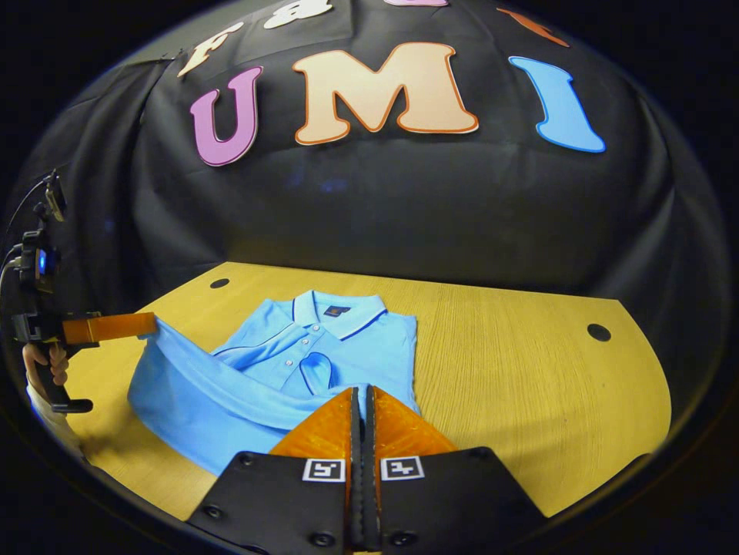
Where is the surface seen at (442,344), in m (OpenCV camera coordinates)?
(0.107, 0.111, 0.339)

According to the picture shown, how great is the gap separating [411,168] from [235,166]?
420 millimetres

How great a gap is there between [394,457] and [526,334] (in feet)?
1.198

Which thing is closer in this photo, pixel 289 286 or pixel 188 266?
pixel 289 286

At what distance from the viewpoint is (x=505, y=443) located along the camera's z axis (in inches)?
6.74

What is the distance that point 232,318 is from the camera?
1.370 feet

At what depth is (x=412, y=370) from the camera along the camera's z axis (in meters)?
0.289

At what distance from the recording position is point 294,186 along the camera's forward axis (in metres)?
0.491

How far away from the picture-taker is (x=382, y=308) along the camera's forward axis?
1.387 ft

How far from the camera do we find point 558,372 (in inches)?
9.63

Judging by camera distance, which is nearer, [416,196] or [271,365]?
[271,365]

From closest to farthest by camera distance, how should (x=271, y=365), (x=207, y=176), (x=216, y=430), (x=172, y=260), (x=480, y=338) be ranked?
(x=216, y=430) → (x=271, y=365) → (x=480, y=338) → (x=207, y=176) → (x=172, y=260)

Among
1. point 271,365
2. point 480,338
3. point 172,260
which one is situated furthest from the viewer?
point 172,260

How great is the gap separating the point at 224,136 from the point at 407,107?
440mm

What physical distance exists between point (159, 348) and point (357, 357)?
0.858 ft

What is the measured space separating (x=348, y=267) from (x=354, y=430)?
0.499 metres

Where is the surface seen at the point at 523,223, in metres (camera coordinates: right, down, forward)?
(0.301, -0.121, 0.407)

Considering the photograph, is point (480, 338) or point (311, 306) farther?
point (311, 306)

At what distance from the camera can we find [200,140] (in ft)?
1.480

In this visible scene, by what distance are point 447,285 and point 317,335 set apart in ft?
0.977

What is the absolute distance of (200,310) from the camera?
1.481ft

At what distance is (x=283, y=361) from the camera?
309mm

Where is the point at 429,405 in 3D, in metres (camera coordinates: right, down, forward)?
(0.071, 0.165, 0.243)
